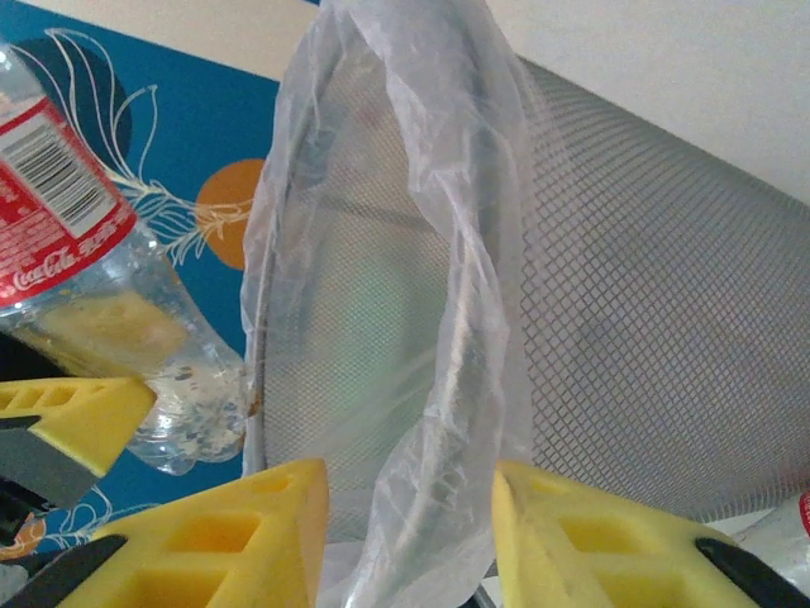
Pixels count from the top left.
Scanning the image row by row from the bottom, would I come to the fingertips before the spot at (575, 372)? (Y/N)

Y.

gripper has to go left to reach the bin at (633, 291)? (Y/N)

N

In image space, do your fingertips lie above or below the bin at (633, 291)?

The fingertips appear below the bin at (633, 291) in the picture.

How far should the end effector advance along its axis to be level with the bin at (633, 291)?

Roughly 10.0 cm ahead of the tips.

